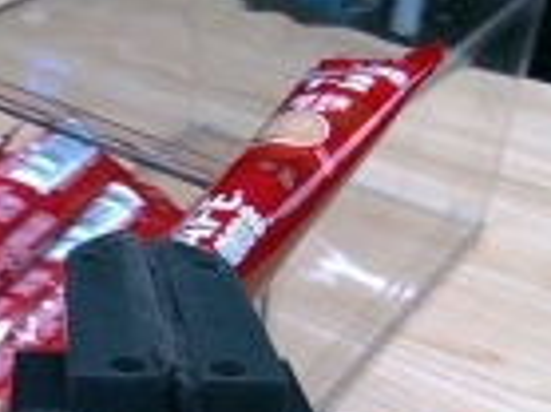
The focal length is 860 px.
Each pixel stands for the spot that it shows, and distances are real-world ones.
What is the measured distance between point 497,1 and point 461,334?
4.88 inches

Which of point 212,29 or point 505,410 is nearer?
point 505,410

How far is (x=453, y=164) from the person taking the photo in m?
0.332

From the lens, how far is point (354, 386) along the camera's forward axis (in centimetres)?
31.5

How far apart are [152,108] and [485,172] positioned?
152 millimetres

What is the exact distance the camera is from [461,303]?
1.183 feet

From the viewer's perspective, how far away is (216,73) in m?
0.437

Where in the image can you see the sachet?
[303, 164]

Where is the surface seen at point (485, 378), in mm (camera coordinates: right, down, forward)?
(72, 62, 326)

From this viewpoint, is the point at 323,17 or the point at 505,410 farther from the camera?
the point at 323,17

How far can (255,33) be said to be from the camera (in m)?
0.416

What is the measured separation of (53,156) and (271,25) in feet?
0.658

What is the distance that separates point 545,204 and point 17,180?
0.279 meters

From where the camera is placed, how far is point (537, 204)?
0.427 metres

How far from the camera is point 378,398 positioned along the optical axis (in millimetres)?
312

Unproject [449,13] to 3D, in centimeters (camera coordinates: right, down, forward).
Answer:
(6.4, -7.3, 36.3)

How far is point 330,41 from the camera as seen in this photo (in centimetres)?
39.7
